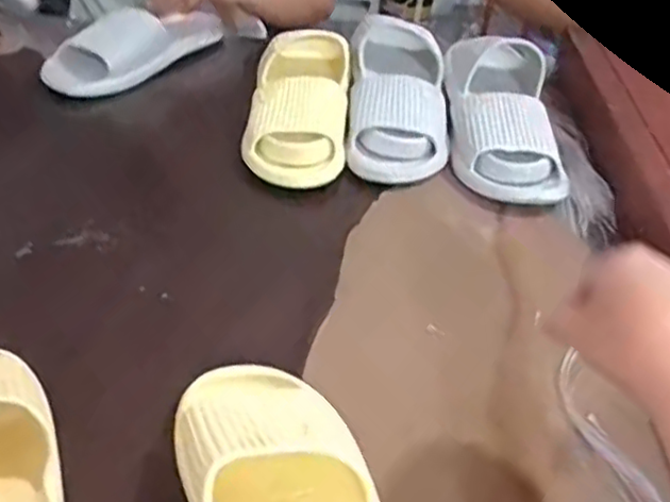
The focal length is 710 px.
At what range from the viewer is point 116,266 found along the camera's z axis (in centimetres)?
62.0

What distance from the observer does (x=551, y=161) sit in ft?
2.451

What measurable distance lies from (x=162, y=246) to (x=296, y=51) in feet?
1.135

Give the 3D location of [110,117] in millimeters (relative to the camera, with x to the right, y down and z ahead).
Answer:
(-282, -167, 892)

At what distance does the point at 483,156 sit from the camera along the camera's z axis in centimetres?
74.7

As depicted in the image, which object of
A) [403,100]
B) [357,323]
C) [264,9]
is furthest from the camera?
[264,9]

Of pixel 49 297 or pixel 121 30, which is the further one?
pixel 121 30

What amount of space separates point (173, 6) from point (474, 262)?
0.529m

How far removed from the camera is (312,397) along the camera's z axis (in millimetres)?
450

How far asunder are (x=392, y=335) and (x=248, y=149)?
0.934ft

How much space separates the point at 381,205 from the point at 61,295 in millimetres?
314

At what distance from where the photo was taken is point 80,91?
84.2 centimetres

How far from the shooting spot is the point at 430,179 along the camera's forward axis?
758mm

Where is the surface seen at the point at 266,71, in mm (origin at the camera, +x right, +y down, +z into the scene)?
(-79, -206, 820)

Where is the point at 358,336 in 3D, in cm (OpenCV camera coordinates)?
(1.8, 6.6, 54.8)

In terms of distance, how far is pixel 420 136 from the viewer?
2.545ft

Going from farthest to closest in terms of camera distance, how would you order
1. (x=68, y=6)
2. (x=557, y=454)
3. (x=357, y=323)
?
(x=68, y=6) → (x=357, y=323) → (x=557, y=454)

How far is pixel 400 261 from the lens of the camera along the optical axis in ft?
2.091

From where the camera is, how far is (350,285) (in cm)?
60.0

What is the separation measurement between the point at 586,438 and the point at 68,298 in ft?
1.400

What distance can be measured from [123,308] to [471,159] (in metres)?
0.382

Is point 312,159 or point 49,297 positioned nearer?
point 49,297

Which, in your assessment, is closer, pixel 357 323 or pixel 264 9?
pixel 357 323
